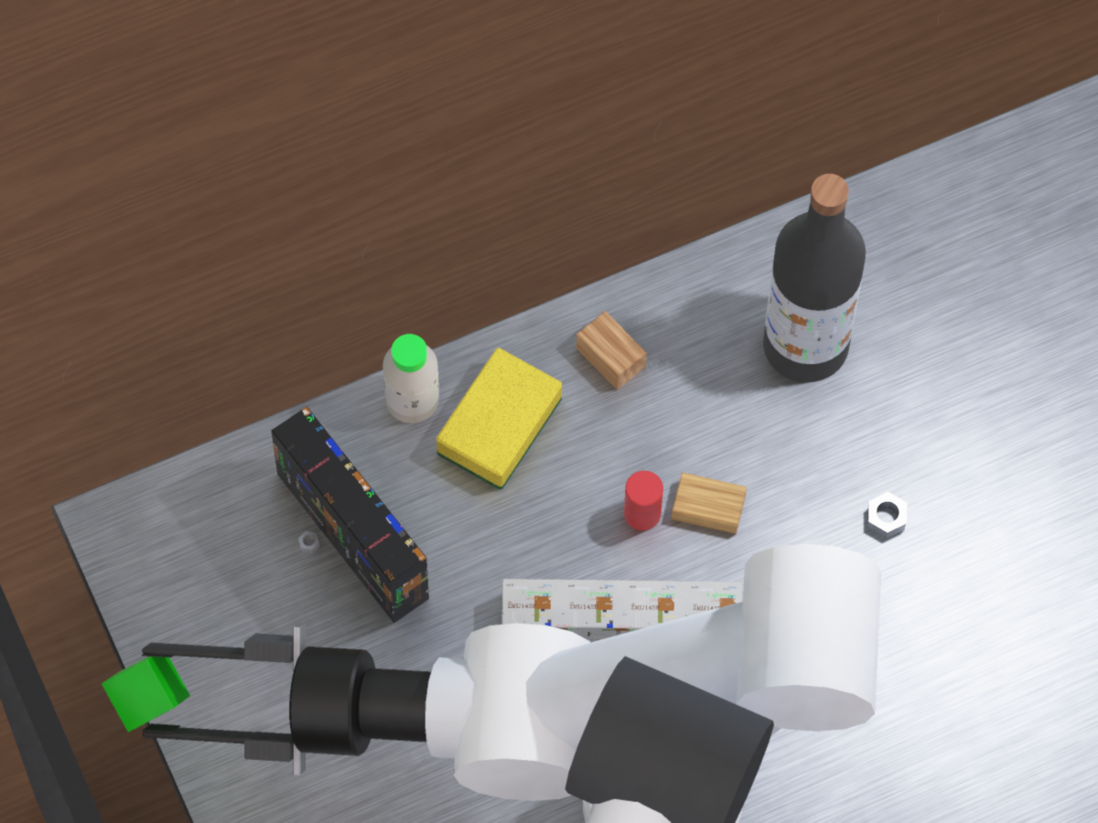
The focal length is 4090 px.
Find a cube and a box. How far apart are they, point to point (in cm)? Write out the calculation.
Cube: pixel (145, 690), depth ≈ 322.4 cm
Box: pixel (350, 515), depth ≈ 341.5 cm
Gap in the image plane ≈ 20.3 cm
Depth gap = 341.5 − 322.4 = 19.1 cm
Total distance = √(gap in the image plane² + depth gap²) = √(20.3² + 19.1²) = 27.9 cm
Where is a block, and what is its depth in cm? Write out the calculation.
Location: (708, 503)
Edges: (676, 495), (741, 510)
Size in pixels = √((741 − 676)² + (510 − 495)²) = 67 px
Actual size ≈ 5.7 cm
Depth = focal length × actual size ÷ size in pixels = 4090 × 5.7 ÷ 67 = 348.0 cm
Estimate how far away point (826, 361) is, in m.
3.540
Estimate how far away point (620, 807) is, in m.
2.711
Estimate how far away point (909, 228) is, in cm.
363.4
